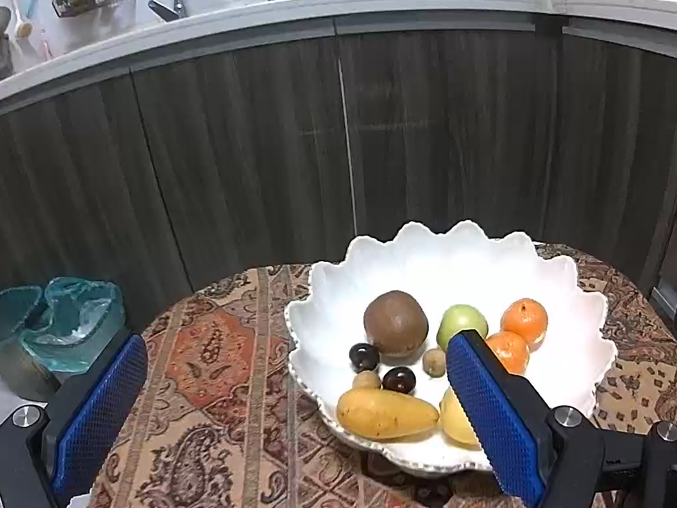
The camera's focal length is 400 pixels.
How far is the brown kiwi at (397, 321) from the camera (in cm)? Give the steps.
Physical size: about 5.3 cm
Edges: (374, 345), (417, 302)
Size in the image = sqrt((417 - 374)^2 + (345 - 302)^2) = 61 px
Depth = focal length * physical size / size in the image = 400 * 5.3 / 61 = 34.8 cm
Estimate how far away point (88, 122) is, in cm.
75.2
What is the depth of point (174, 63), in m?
0.691
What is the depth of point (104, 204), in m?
0.843
